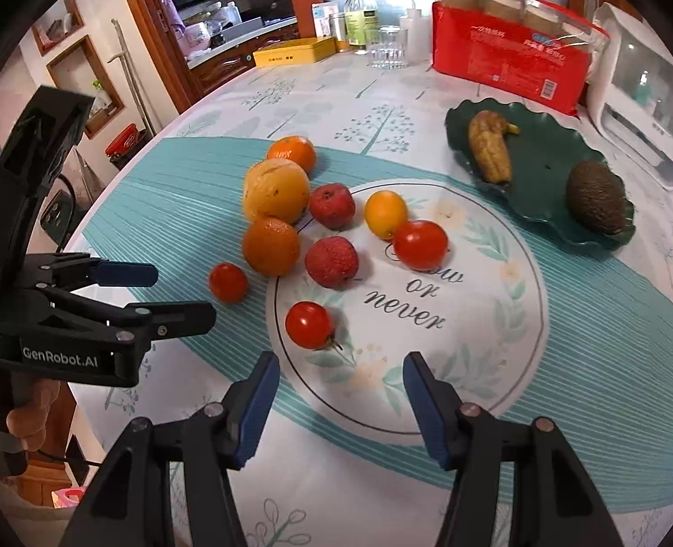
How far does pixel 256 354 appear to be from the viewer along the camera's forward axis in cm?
16.3

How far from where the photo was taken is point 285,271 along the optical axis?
175 mm

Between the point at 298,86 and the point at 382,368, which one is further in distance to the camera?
the point at 298,86

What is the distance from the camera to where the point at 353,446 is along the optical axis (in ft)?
0.421

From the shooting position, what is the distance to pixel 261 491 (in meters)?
0.118

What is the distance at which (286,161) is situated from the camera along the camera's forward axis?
18.2 cm

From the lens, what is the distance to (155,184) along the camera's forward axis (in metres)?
0.294

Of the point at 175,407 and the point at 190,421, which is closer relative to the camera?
the point at 190,421

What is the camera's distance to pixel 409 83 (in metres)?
0.340

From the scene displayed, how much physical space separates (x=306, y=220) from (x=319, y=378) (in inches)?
4.79

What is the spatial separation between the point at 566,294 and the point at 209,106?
23.77 inches

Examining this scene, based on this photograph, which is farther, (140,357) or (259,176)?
(259,176)

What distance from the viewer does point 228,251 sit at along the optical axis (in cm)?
21.0

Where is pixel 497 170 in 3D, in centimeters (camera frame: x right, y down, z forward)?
(12.7, -8.4, 17.6)

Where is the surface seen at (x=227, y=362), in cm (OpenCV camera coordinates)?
(-7.3, 5.9, 16.3)

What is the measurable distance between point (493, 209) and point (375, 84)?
0.296 meters

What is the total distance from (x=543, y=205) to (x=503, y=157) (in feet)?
0.195

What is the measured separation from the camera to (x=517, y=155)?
220 millimetres

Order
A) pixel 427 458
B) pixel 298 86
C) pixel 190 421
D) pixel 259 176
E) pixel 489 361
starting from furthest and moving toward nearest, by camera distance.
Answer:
pixel 298 86
pixel 259 176
pixel 489 361
pixel 427 458
pixel 190 421

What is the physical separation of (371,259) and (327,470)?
0.460 ft

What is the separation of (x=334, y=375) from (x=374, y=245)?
0.310ft

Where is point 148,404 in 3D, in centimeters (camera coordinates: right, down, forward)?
(-14.5, 9.8, 15.1)

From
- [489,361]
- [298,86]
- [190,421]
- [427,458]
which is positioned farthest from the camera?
[298,86]
